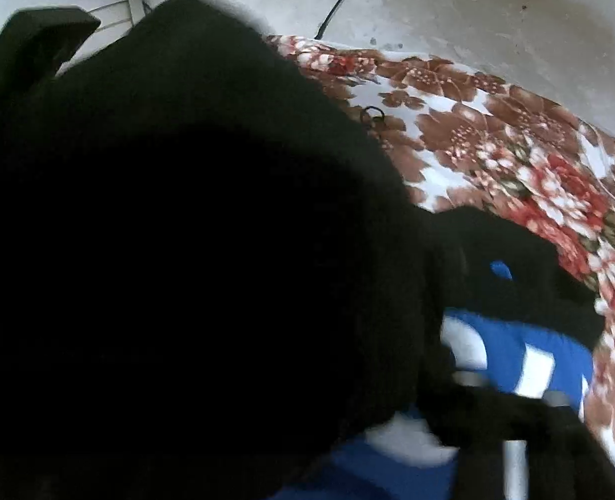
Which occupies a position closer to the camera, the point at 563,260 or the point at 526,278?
the point at 526,278

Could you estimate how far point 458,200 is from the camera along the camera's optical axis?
342 mm

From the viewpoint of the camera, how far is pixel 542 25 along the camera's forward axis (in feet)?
1.14

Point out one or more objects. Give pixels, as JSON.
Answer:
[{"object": "black garment", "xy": [178, 273]}]

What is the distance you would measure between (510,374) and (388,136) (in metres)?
0.38

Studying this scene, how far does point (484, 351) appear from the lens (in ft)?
0.51

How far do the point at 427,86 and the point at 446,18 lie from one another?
0.18 meters

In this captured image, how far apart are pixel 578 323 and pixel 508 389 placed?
0.299 ft

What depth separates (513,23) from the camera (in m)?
0.38

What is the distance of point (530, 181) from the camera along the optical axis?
0.37 m

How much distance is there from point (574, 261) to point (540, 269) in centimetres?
15.0

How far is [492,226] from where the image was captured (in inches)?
8.70

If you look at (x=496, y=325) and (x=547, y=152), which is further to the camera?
(x=547, y=152)

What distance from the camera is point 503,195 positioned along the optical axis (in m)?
0.35

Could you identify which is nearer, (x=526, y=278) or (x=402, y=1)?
(x=526, y=278)

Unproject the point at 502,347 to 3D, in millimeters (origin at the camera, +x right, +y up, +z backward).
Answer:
(116, -60, -152)

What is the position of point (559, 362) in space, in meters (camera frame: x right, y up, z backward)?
(0.156, -0.073, -0.135)

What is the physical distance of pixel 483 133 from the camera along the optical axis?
428 mm
